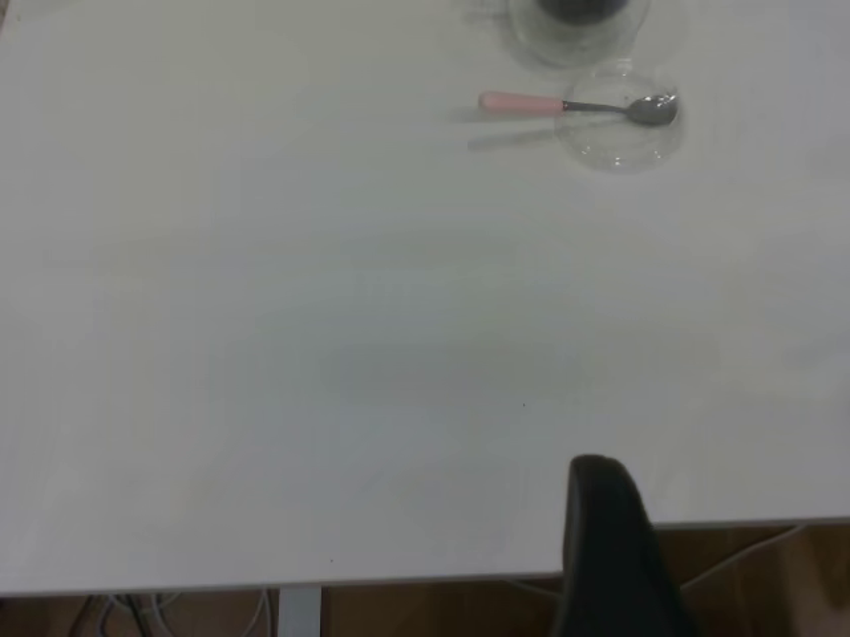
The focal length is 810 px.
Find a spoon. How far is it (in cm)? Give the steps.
Pixel: (659, 109)
Edge pixels: (480, 107), (676, 110)
Size in pixels = sqrt((676 - 480)**2 + (110 - 107)**2) = 196 px
Real size ~ 13.7 cm
Distance from the camera = focal length * real size / size in pixels = 810 * 13.7 / 196 = 56.6 cm
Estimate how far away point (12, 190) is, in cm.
55.7
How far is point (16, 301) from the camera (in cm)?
52.0
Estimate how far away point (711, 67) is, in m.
0.588
